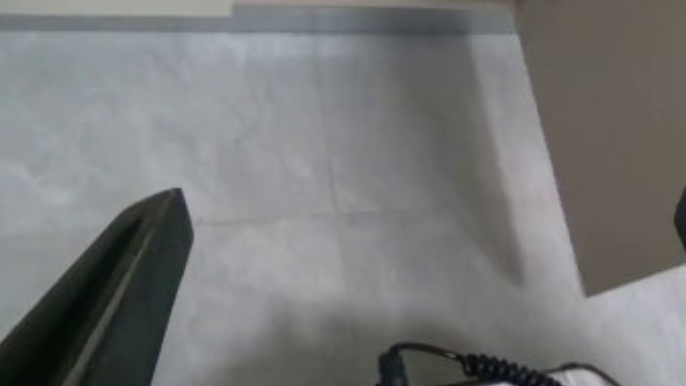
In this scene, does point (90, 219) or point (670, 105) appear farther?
point (90, 219)

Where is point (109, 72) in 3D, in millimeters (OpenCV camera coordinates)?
(-287, -147, 847)

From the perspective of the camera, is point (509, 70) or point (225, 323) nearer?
point (225, 323)

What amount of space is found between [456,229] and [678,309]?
356 mm

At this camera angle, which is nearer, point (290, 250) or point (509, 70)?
point (290, 250)

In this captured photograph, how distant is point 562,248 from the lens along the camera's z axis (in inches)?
35.64

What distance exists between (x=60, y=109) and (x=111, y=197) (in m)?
0.125

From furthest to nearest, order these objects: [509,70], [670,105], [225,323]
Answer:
1. [509,70]
2. [225,323]
3. [670,105]

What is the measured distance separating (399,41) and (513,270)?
1.188 ft

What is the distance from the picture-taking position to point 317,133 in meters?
0.885

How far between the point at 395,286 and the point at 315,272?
103mm

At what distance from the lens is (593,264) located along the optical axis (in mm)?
742

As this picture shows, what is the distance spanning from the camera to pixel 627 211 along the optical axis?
0.691m

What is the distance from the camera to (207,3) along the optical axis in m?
0.764

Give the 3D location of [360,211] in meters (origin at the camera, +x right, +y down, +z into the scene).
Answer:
(0.022, 0.025, 0.861)

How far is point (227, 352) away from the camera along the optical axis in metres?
0.768

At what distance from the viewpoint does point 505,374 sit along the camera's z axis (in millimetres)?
574

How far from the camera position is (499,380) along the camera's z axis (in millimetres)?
571

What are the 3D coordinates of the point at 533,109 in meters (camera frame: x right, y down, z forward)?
(0.281, -0.123, 0.971)

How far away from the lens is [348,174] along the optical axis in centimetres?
87.4

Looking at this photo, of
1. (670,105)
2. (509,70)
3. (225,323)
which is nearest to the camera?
(670,105)

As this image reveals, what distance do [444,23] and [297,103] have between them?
0.232 meters

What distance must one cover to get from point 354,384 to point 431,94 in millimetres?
416
